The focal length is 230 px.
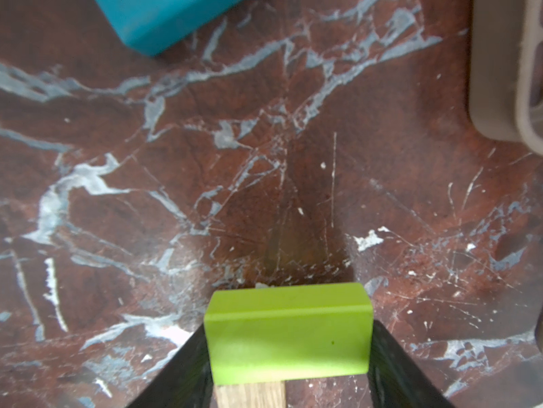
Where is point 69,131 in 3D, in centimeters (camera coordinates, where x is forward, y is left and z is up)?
(7.8, 6.4, 2.1)

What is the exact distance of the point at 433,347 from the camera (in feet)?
0.390

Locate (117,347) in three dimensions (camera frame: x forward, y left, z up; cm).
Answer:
(10.6, 6.7, -5.8)

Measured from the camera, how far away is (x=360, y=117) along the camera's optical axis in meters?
0.080

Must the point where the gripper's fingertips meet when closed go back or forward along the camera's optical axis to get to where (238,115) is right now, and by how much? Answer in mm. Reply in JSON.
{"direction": "back", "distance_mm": 17}

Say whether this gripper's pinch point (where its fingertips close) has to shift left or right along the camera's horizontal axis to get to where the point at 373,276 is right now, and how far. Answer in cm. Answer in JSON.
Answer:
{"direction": "right", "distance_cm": 3.9}

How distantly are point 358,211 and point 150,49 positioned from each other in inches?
3.39

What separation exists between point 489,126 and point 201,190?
4.09 inches

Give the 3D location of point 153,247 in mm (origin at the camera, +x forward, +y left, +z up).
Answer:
(92, 45, -16)

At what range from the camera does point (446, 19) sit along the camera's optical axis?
0.233 feet

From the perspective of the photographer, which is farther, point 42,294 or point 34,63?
point 42,294

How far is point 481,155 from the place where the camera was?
86mm

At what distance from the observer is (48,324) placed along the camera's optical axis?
0.100 m

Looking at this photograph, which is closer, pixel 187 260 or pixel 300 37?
pixel 300 37

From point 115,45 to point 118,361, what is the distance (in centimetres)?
11.8

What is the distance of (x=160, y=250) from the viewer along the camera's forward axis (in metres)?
0.093

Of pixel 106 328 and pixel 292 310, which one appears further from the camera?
pixel 106 328

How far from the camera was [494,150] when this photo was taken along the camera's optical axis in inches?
3.37

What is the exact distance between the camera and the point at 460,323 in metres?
0.114

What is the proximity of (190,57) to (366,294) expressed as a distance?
9.6 cm

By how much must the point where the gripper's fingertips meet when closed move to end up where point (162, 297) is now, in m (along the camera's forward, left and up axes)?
(0.004, 0.054, 0.014)

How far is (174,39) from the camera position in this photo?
0.226 ft

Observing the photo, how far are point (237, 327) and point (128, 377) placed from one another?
0.231 ft

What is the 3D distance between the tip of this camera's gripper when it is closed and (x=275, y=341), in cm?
1.5
